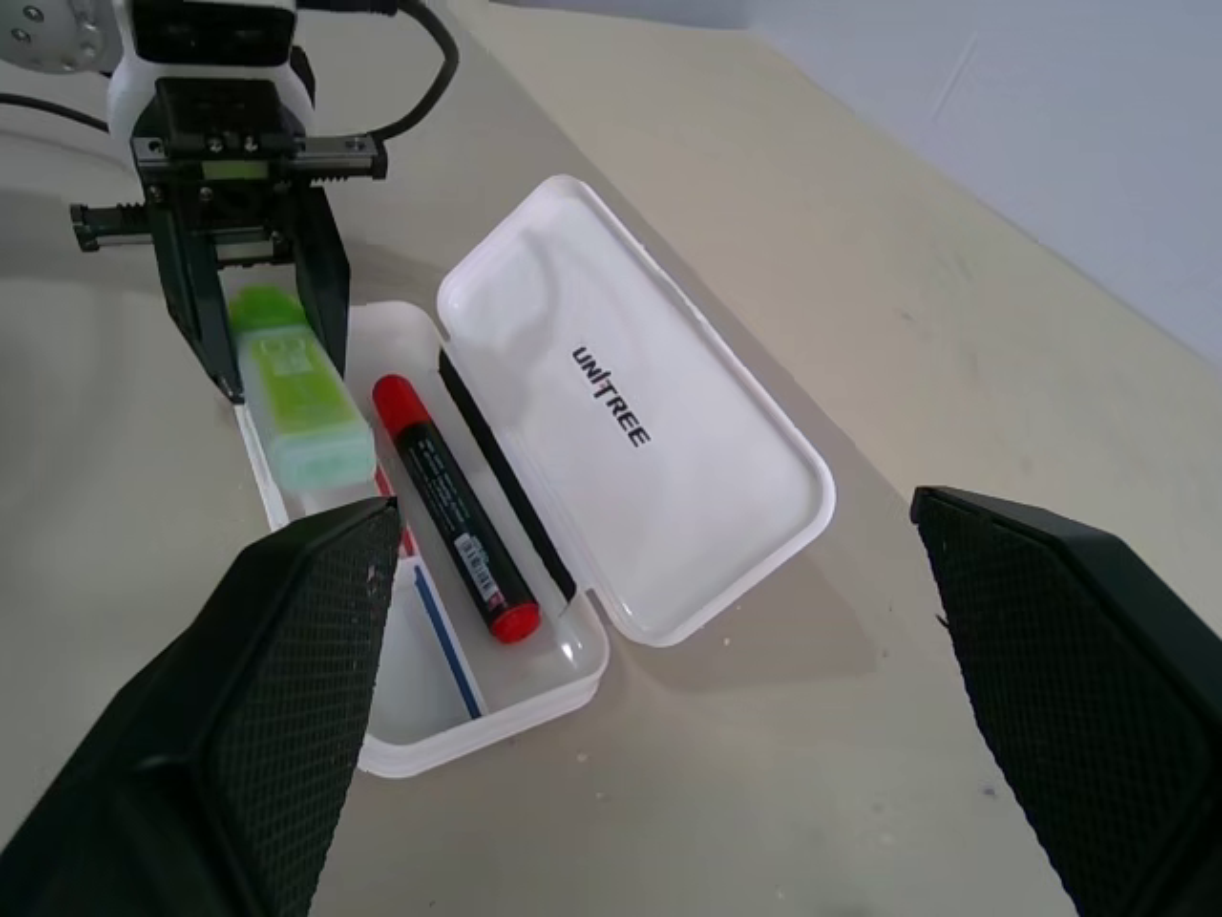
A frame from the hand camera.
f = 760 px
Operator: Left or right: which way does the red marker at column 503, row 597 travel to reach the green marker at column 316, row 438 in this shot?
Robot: Left
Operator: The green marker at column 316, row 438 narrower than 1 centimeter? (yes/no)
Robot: No
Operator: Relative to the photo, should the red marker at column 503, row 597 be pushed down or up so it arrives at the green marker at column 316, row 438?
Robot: Up
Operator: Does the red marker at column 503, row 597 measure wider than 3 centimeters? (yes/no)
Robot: No
